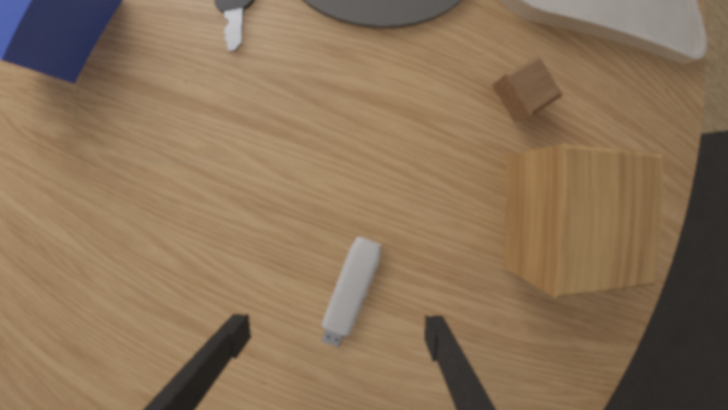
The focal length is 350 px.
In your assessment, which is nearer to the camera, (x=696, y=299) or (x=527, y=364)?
(x=527, y=364)

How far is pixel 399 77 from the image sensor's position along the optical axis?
139mm

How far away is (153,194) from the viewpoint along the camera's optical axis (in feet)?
0.46

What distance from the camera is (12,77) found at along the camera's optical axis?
0.451ft

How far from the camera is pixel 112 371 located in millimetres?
147

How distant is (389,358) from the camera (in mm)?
145

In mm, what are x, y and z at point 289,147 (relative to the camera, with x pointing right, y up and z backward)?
(-31, 23, -140)

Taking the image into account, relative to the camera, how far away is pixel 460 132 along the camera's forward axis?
0.14 m

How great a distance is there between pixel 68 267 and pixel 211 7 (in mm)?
156

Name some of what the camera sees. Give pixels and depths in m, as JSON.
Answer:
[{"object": "key", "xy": [235, 6], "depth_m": 0.134}, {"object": "cube", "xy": [47, 14], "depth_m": 0.096}, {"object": "block", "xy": [526, 89], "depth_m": 0.120}, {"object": "plug", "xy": [351, 290], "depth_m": 0.137}]

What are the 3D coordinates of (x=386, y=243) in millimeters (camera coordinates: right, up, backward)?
(9, -16, -142)

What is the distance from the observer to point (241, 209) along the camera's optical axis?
14.2 centimetres

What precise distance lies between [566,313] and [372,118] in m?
0.13

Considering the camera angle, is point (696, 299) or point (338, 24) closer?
point (338, 24)

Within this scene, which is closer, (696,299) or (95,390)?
(95,390)

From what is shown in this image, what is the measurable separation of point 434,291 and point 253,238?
79mm

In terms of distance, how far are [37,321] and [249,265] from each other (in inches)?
6.50

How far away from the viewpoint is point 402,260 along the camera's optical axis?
143mm
